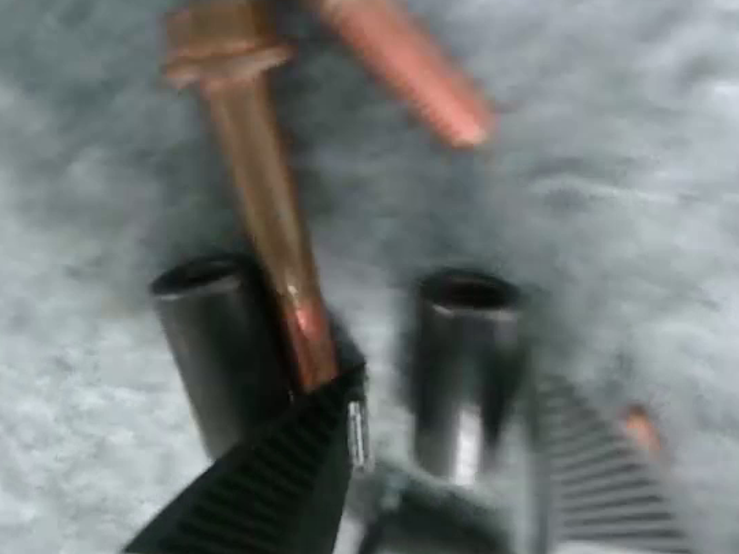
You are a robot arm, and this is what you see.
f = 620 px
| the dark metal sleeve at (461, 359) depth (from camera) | 4.2 inches |
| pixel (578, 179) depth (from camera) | 4.1 inches |
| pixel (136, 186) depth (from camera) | 4.3 inches |
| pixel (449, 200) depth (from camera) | 4.2 inches |
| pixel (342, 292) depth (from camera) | 4.5 inches |
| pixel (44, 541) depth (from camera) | 5.4 inches |
